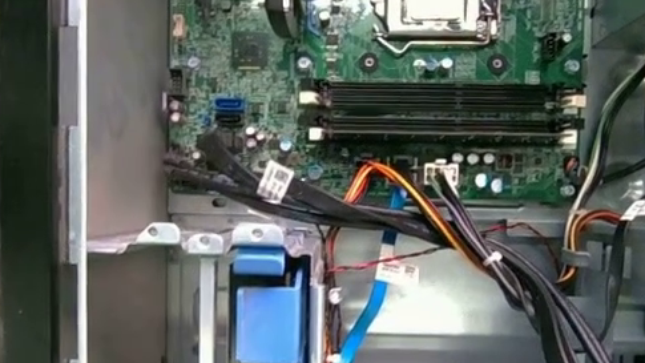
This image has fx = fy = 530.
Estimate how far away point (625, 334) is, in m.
0.317
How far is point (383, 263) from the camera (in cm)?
27.5
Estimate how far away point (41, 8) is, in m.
0.161
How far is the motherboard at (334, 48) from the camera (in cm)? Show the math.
Physical size ≈ 24.4 cm
Edges: (170, 45), (585, 54)
Size in pixels = √((585 − 170)² + (54 − 45)²) = 415 px
Distance = focal length × physical size / size in pixels = 530 × 24.4 / 415 = 31.2 cm
